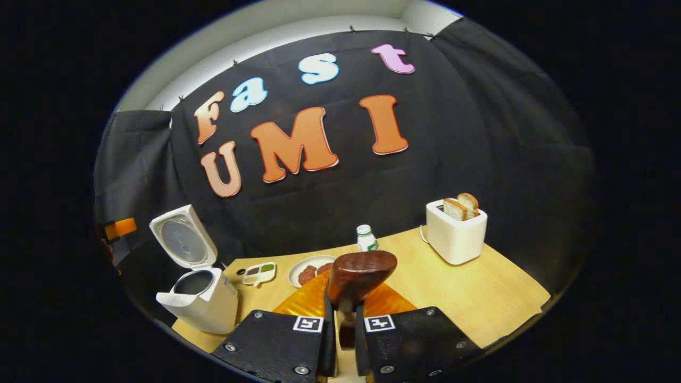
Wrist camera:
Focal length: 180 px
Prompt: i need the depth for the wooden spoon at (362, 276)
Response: Around 69 millimeters.

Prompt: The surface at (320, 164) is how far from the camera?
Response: Around 718 millimeters.

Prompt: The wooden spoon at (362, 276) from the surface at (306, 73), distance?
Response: Around 883 millimeters.

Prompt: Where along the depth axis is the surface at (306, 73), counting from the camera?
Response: Around 595 millimeters.

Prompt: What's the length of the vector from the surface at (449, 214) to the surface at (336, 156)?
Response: Around 501 millimeters.

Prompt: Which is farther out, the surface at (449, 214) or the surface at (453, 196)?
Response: The surface at (453, 196).

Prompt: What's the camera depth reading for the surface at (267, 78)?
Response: Around 610 millimeters.

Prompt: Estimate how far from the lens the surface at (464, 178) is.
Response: Around 668 millimeters.

